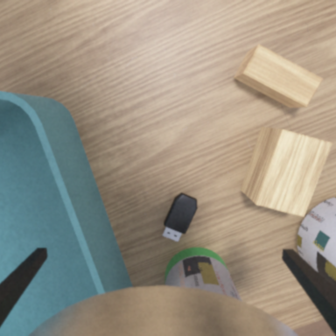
Let me check the distance from the bin seen at (13, 209) to the plug seen at (179, 216).
approx. 0.140 meters
Along the viewing direction, how far away is the bin seen at (13, 209)?
approx. 0.236 meters
In three-dimensional space, how far apart are the spot at pixel (182, 88) and the block seen at (284, 170)?
approx. 0.096 meters
Quick one: depth of the block seen at (284, 170)?
approx. 0.198 meters
If I'm looking through this camera, how far away is the spot at pixel (182, 88)?
approx. 0.226 meters
how far between the spot at pixel (4, 75) and the spot at pixel (100, 214)
approx. 0.132 meters
depth from camera for the plug seen at (179, 216)
approx. 0.235 meters
